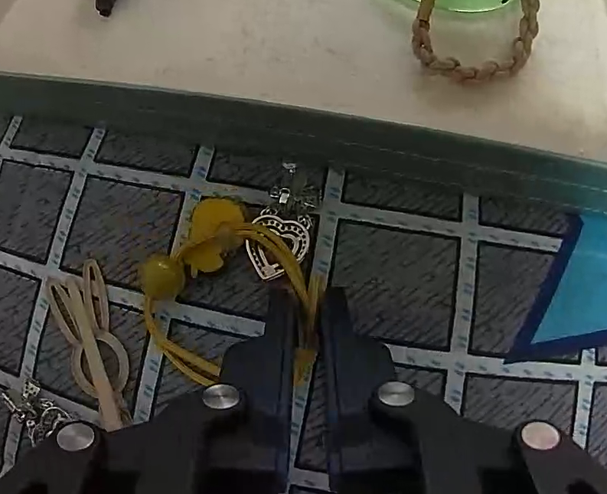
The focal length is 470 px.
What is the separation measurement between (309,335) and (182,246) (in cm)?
4.7

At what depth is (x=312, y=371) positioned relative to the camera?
5.12 inches

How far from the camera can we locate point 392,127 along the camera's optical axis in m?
0.110

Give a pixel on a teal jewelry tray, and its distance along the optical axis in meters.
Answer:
[507,180], 0.124 meters

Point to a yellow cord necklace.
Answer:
[192, 261]

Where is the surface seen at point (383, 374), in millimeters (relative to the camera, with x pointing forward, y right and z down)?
(91, 16, 26)

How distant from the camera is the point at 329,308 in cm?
11.4

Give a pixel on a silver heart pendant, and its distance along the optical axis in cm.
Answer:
(281,238), 13.3 cm

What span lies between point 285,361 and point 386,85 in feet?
0.331

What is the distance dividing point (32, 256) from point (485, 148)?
5.72 inches

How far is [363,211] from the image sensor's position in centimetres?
14.2

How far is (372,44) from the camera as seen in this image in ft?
0.513

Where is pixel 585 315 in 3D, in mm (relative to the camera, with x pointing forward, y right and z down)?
(128, 88, 24)

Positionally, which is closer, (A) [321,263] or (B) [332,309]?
(B) [332,309]

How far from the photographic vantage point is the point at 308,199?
0.142m

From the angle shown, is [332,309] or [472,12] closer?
[332,309]

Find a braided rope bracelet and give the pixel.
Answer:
(476, 22)

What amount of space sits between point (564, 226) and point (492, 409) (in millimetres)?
62

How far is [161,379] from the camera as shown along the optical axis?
0.428 feet

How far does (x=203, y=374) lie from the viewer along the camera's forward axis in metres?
0.131

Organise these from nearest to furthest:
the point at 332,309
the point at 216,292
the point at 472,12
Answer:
the point at 332,309, the point at 216,292, the point at 472,12
